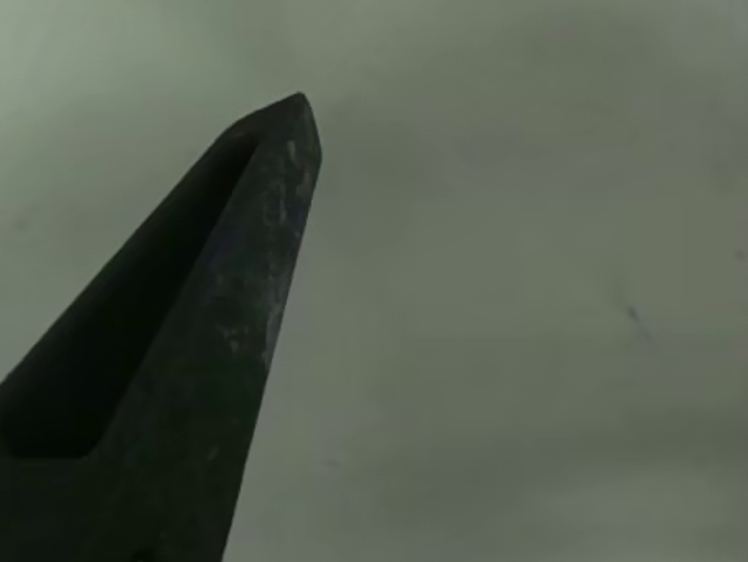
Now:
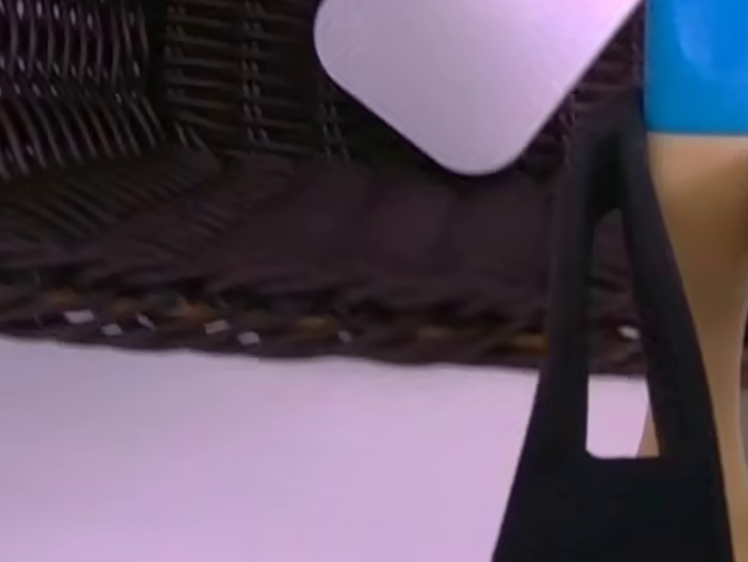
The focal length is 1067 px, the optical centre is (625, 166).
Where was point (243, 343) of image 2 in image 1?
out of view
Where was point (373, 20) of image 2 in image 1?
out of view
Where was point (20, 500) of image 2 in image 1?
out of view
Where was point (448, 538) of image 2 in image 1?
out of view
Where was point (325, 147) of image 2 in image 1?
out of view
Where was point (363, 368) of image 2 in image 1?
out of view
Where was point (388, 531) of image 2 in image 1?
out of view
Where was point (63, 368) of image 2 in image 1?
out of view
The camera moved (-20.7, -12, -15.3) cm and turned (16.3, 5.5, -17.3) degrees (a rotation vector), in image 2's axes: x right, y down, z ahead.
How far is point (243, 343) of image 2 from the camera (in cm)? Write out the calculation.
In image 1: out of view, so can't triangulate
Depth by eye ≈ 19.4 cm
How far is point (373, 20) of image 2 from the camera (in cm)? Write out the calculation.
In image 1: out of view, so can't triangulate
Depth by eye ≈ 26.4 cm
